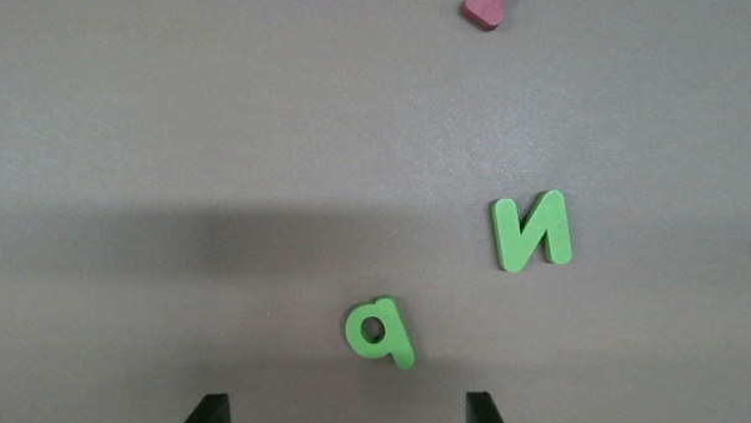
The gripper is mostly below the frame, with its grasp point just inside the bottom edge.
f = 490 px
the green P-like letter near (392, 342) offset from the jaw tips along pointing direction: 4.3 centimetres
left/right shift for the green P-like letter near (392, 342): right: 1.7 centimetres
